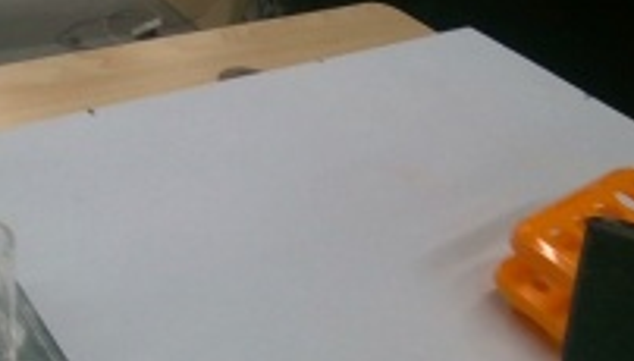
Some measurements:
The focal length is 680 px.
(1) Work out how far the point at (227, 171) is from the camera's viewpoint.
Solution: Approximately 15.6 inches.
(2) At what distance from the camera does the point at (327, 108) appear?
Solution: Approximately 19.1 inches.
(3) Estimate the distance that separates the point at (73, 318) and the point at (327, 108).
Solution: Approximately 10.2 inches.
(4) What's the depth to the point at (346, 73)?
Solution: Approximately 21.1 inches.
